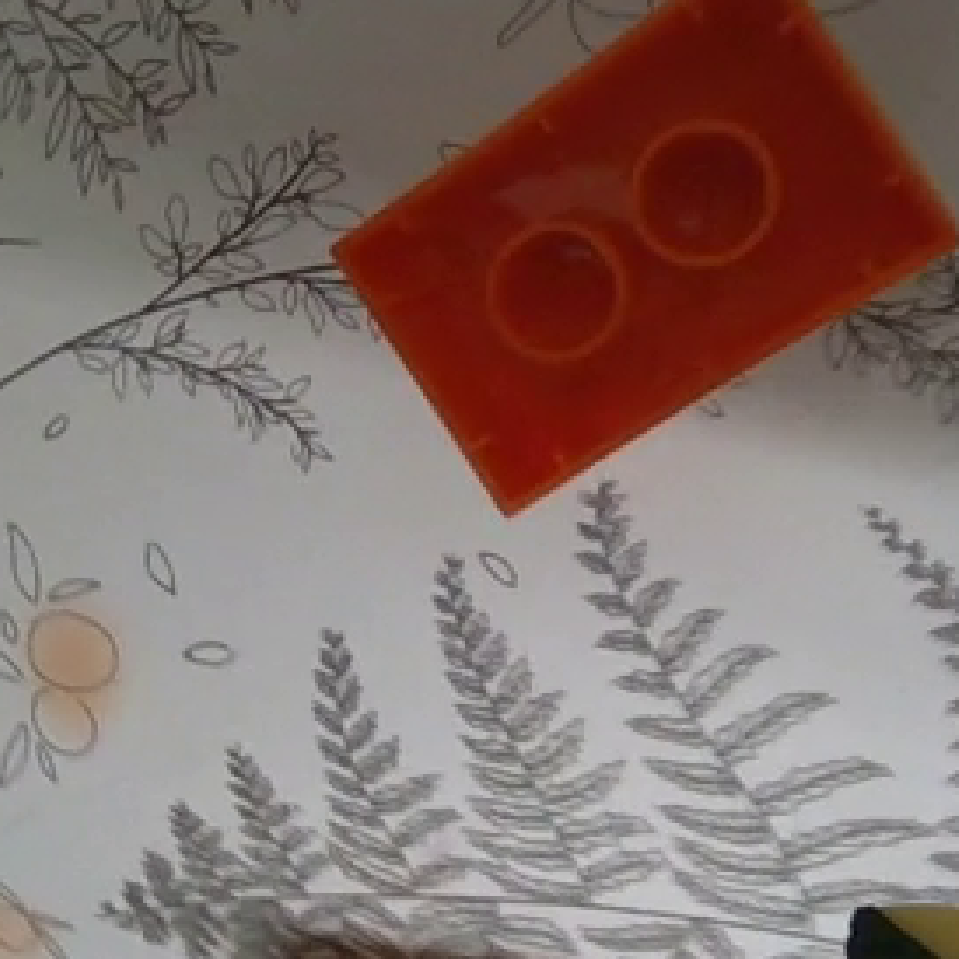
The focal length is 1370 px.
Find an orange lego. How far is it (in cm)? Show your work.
Location: (712, 190)
Endpoints: (421, 381), (861, 88)
Size in the image = √((861 − 421)² + (381 − 88)²) = 529 px
Physical size ≈ 4.7 cm
Distance = focal length × physical size ÷ size in the image = 1370 × 4.7 ÷ 529 = 12.2 cm
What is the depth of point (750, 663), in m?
0.151
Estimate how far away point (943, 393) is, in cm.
14.0
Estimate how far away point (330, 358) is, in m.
0.159
